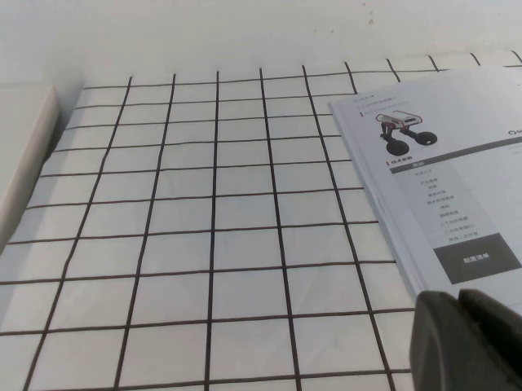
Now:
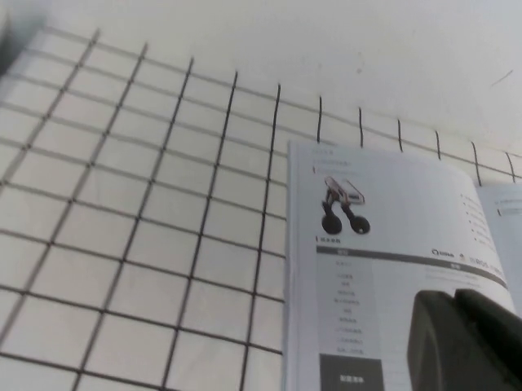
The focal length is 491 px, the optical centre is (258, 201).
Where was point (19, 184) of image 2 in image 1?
[104, 201]
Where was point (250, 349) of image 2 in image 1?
[361, 265]
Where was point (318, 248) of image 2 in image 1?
[392, 169]
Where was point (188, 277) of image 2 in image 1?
[277, 227]
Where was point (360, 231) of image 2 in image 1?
[429, 143]
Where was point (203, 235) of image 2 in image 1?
[277, 193]
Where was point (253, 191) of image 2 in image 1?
[310, 147]
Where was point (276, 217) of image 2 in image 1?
[341, 160]
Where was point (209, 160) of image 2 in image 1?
[260, 138]
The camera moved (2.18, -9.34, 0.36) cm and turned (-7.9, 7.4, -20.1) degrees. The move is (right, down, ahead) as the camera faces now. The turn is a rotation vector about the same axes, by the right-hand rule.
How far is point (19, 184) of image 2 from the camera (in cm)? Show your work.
Match in image 1: (104, 201)
Lens distortion: small
With the camera's turn undone = (104, 201) rotated by (7.9, -7.4, 20.1) degrees = (51, 64)
Shift in y = 64 - 184 = -120 px
Pixels from centre = 64 - 201 = -137 px
Depth = (focal length * move down - pixels from centre * move ahead) / shift = (491 * (-9.34) - (-137) * 0.36) / (-120) = (-4585.94 - (-49.32)) / (-120) = -4536.62 / (-120) = 37.8 cm
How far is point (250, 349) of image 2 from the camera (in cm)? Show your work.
Match in image 1: (361, 265)
Lens distortion: small
With the camera's turn undone = (361, 265) rotated by (7.9, -7.4, 20.1) degrees = (281, 217)
Shift in y = 217 - 349 = -132 px
Pixels from centre = 217 - 201 = 16 px
Depth = (focal length * move down - pixels from centre * move ahead) / shift = (491 * (-9.34) - 16 * 0.36) / (-132) = (-4585.94 - 5.76) / (-132) = -4591.7 / (-132) = 34.8 cm
